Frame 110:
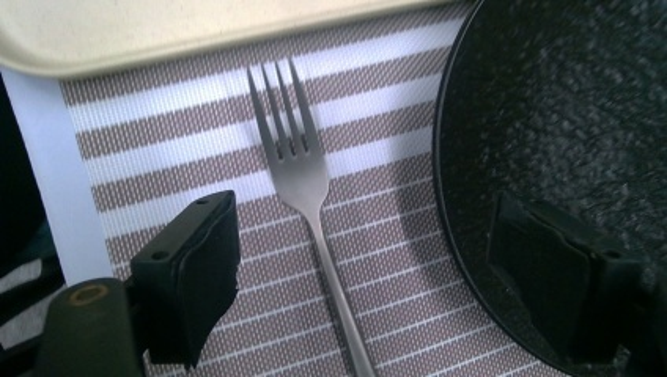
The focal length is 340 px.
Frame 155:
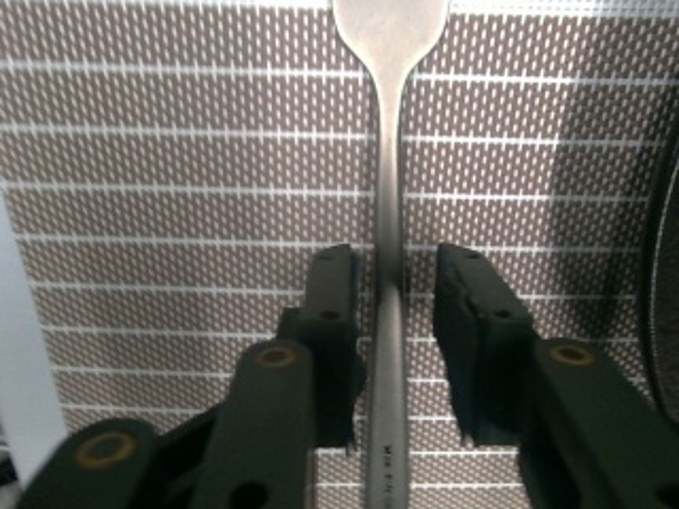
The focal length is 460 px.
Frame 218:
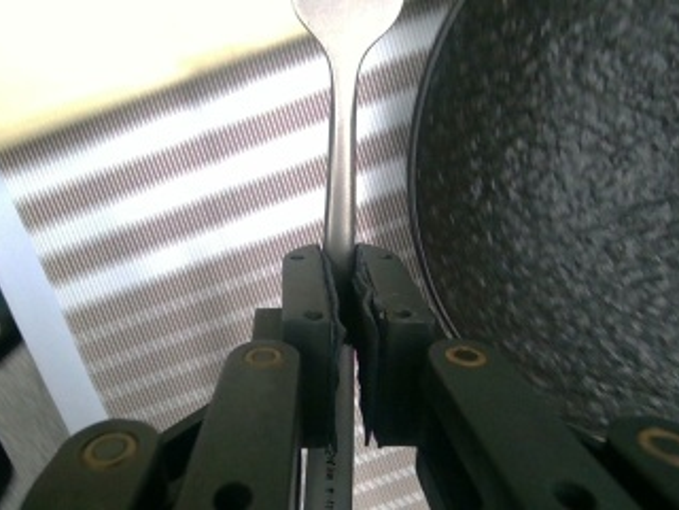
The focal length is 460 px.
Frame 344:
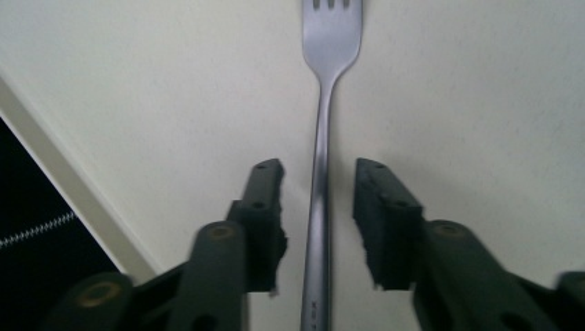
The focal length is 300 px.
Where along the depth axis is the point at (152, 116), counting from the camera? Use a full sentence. The z-distance from the camera to the point at (152, 116) is 152 mm.
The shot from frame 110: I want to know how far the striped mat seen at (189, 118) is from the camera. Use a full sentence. The camera is separated from the striped mat seen at (189, 118) by 145 mm.
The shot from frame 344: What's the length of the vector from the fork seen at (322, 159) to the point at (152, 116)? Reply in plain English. Straight-line distance, the fork seen at (322, 159) to the point at (152, 116): 90 mm.
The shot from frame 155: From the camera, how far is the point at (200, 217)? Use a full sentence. In camera coordinates, the point at (200, 217) has a depth of 110 mm.
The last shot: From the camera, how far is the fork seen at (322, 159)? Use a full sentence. Relative to the camera, the fork seen at (322, 159) sits at a depth of 127 mm.
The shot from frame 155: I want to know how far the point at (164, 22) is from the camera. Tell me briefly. The depth of the point at (164, 22) is 94 mm.
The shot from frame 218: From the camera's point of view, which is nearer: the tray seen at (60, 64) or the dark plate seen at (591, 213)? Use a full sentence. Out of the tray seen at (60, 64) and the dark plate seen at (591, 213), closest to the camera is the tray.
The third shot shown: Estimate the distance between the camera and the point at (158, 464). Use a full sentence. Relative to the camera, the point at (158, 464) sits at a depth of 53 mm.
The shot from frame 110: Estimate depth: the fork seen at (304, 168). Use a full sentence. The fork seen at (304, 168) appears at a camera distance of 151 mm.
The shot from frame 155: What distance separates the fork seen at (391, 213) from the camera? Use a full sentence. Seen from the camera, the fork seen at (391, 213) lies at a depth of 103 mm.
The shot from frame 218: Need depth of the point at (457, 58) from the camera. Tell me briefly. The depth of the point at (457, 58) is 156 mm.
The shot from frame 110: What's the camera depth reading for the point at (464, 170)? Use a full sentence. The point at (464, 170) has a depth from the camera of 143 mm.
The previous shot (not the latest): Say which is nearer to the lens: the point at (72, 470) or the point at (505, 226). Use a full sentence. Comparing how far the point at (72, 470) and the point at (505, 226) are from the camera, the nearer is the point at (72, 470).
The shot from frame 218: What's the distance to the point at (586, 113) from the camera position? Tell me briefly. The point at (586, 113) sits 176 mm from the camera.
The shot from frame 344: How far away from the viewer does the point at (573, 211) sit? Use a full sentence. Seen from the camera, the point at (573, 211) lies at a depth of 105 mm.
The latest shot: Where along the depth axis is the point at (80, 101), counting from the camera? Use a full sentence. Looking through the camera, the point at (80, 101) is about 165 mm away.
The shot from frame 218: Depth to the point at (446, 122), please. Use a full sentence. The z-distance from the camera to the point at (446, 122) is 161 mm.
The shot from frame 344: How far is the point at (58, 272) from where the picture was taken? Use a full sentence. Measured from the camera, the point at (58, 272) is 190 mm away.
